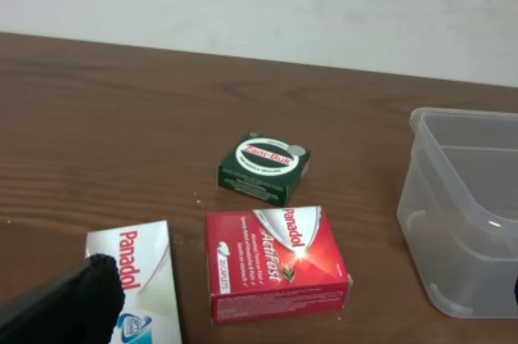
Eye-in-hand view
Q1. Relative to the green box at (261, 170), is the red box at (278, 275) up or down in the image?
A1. down

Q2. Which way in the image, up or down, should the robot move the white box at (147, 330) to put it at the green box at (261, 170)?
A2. up

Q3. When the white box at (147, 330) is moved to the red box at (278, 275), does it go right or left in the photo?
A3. right

